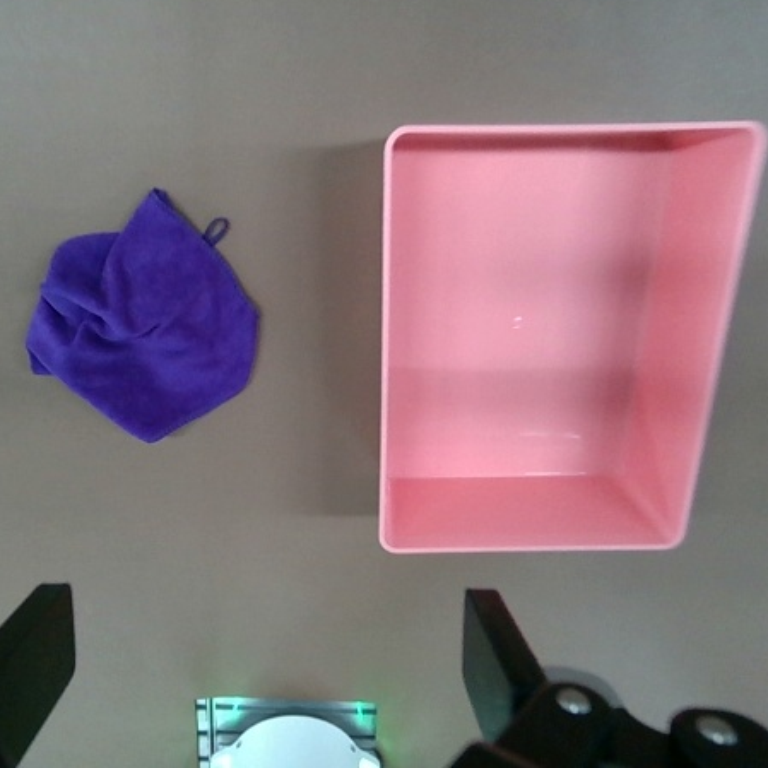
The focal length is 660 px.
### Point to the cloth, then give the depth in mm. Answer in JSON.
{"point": [144, 313], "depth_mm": 542}

